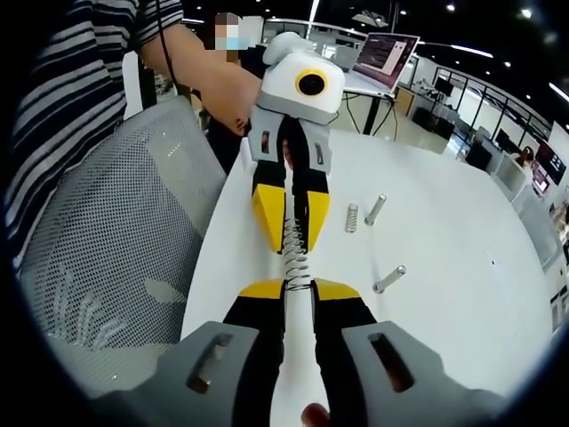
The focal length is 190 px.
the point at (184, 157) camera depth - 24.2 centimeters
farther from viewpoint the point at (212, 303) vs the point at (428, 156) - The point at (428, 156)
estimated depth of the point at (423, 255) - 26.2 centimeters
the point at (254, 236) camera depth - 25.7 centimeters
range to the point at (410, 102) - 344.3 centimeters
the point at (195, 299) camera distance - 17.6 centimeters
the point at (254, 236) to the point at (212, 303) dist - 11.1 centimeters
